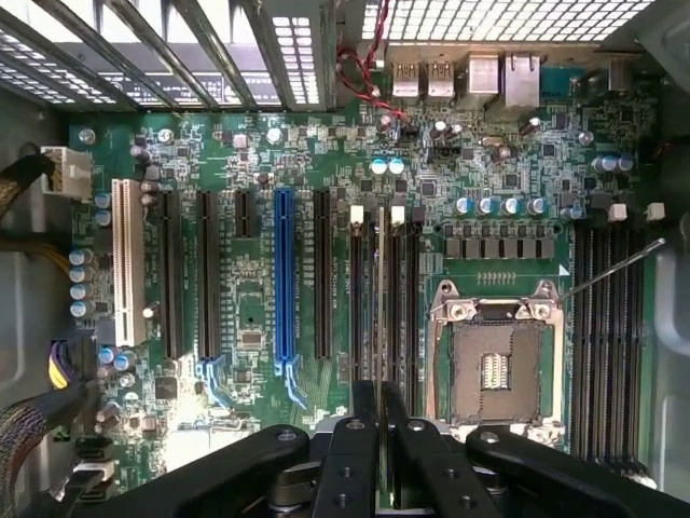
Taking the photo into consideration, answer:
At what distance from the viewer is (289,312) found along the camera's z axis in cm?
22.5

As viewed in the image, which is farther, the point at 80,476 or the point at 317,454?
the point at 80,476

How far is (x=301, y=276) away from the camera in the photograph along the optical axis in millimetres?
232

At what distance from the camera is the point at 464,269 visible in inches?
9.19

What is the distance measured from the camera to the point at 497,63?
0.659 ft

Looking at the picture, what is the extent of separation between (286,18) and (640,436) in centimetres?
27.7

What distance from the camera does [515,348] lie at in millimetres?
234

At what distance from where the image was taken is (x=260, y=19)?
0.14m

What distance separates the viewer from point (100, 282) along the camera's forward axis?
229 mm

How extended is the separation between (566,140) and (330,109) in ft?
0.43

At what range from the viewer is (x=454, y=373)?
23.4cm

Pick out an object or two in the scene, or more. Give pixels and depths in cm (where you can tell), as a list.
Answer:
- ram (378, 292)
- open processor socket (494, 363): 23.5 cm

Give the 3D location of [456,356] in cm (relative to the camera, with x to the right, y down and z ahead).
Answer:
(6.2, 5.1, 23.4)

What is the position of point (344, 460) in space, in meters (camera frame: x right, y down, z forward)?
(0.000, 0.042, 0.090)

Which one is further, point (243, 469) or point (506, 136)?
point (506, 136)

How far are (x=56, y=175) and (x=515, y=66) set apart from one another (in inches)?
8.81

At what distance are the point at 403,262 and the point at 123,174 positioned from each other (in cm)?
15.9
